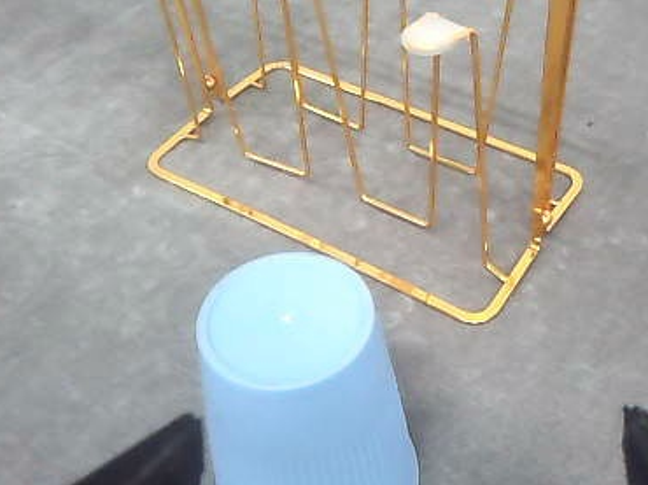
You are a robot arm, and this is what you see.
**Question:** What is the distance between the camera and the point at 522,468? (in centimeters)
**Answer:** Roughly 32.4 centimeters.

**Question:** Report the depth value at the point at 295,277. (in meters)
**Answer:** Close to 0.263 meters.

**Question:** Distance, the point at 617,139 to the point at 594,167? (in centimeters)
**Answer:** Best guess: 3.1 centimeters.

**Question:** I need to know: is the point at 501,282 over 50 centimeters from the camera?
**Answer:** no

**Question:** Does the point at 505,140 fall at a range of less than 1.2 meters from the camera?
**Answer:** yes

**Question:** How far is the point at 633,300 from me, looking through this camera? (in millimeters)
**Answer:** The camera is 378 millimeters from the point at 633,300.

